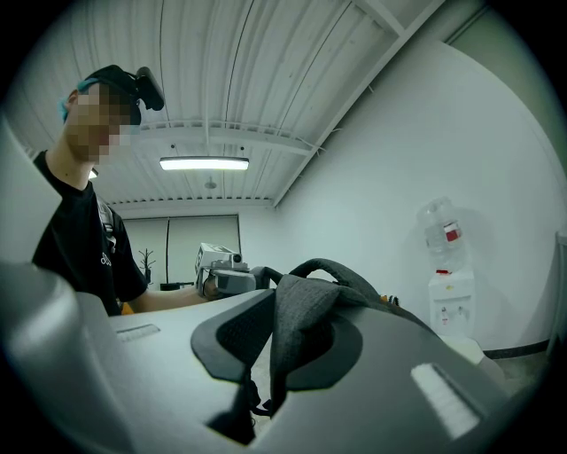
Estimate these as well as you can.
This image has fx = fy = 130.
- In this picture, how far from the camera is point x=248, y=252 in m? Number only.
= 2.97
- Camera-to-point x=351, y=155 range in m? Number only.
= 1.44
- Say the depth of point x=387, y=212. (Unit: m) Number only.
= 1.09
- What's the range from the camera to point x=364, y=127 in m? Number only.
= 1.20
- Depth order question: does point x=321, y=125 come after point x=294, y=256 going away from the camera? Reply YES or NO.
= NO
